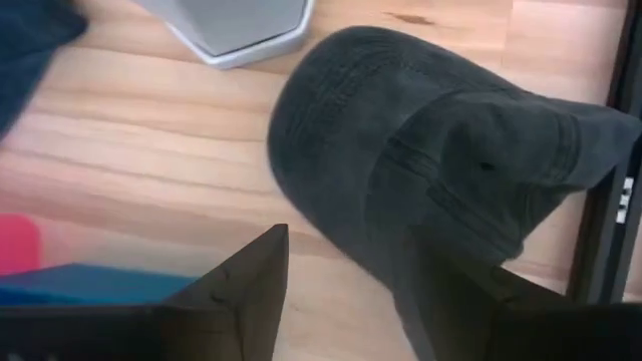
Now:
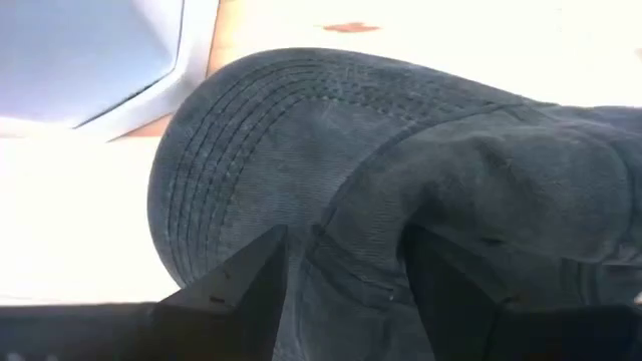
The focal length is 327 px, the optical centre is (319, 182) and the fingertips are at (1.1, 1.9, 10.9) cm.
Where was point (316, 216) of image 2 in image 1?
[392, 135]
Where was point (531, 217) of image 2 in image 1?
[515, 146]
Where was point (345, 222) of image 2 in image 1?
[412, 137]
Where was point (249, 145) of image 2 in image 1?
[353, 86]
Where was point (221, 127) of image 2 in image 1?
[335, 72]
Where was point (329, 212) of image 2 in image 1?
[401, 131]
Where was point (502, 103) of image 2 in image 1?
[503, 87]
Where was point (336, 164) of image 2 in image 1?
[406, 105]
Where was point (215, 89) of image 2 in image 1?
[330, 48]
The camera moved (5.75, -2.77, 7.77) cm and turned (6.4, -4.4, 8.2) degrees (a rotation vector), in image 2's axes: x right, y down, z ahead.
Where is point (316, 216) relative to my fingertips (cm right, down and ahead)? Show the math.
Same point in image 1: (392, 135)
Lens distortion: small
With the camera's turn undone = (392, 135) rotated by (-6.4, 4.4, -8.2) degrees = (413, 159)
Shift in x = 413 − 316 = 97 px
Pixels from centre = 413 − 319 = 94 px
Depth = (focal length × move right − pixels from centre × move ahead) ÷ shift = (327 × 5.75 − 94 × 7.77) ÷ 97 = (1880.25 − 730.38) ÷ 97 = 1149.87 ÷ 97 = 11.9 cm
Right of the camera = (x − centre x) × depth ÷ focal length = (316 − 319) × 11.9 ÷ 327 = -0.1 cm
Down from the camera = (y − centre y) × depth ÷ focal length = (216 − 182) × 11.9 ÷ 327 = 1.2 cm
Offset = (right, down, depth) − fingertips = (-0.1, 1.2, 11.9) − (1.1, 1.9, 10.9) = (-1.2, -0.7, 1.0) cm
Between the fingers? maybe
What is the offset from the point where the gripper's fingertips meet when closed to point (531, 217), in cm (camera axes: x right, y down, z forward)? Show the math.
Same point in image 1: (515, 146)
Lens distortion: small
With the camera's turn undone = (515, 146) rotated by (-6.4, 4.4, -8.2) degrees = (543, 151)
Shift in y = 151 − 217 = -66 px
Pixels from centre = 151 − 182 = -31 px
Depth = (focal length × move down − pixels from centre × move ahead) ÷ shift = (327 × (-2.77) − (-31) × 7.77) ÷ (-66) = (-905.79 − (-240.87)) ÷ (-66) = -664.92 ÷ (-66) = 10.1 cm
Right of the camera = (x − centre x) × depth ÷ focal length = (531 − 319) × 10.1 ÷ 327 = 6.5 cm
Down from the camera = (y − centre y) × depth ÷ focal length = (217 − 182) × 10.1 ÷ 327 = 1.1 cm
Offset = (right, down, depth) − fingertips = (6.5, 1.1, 10.1) − (1.1, 1.9, 10.9) = (5.4, -0.8, -0.8) cm
Between the fingers? no
